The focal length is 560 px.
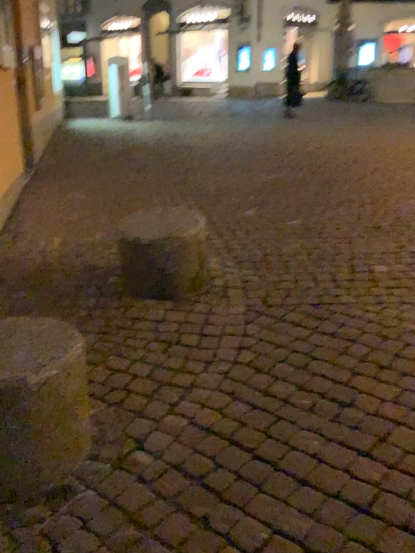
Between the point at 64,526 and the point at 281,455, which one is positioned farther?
the point at 281,455

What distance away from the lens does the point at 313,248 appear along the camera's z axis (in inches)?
148

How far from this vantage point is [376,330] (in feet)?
8.64

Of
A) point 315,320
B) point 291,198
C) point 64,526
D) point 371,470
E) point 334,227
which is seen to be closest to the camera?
point 64,526

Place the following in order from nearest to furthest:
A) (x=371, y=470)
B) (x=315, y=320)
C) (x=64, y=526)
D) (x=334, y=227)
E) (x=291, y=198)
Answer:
(x=64, y=526), (x=371, y=470), (x=315, y=320), (x=334, y=227), (x=291, y=198)

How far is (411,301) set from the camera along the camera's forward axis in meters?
2.92

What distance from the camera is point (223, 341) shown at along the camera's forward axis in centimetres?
263

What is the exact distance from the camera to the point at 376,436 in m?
1.93

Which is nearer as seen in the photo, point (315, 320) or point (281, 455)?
point (281, 455)

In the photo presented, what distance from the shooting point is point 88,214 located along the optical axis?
447 centimetres

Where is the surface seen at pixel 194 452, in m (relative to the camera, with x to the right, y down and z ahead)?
(-0.05, 0.60, 1.93)

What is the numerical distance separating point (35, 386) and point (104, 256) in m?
1.98

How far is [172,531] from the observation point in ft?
5.30

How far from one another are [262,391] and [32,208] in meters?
2.98

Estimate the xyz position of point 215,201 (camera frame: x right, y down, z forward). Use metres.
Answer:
(0.07, -0.66, 4.92)

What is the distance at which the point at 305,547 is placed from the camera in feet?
4.99

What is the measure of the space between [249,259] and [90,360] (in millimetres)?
1442

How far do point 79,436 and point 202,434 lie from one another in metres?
0.43

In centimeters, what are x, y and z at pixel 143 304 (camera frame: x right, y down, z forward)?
(-34, 15, 298)

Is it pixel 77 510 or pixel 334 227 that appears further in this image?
pixel 334 227

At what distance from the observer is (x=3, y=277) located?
324 cm

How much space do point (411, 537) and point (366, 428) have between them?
1.58 feet

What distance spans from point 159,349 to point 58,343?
802 millimetres
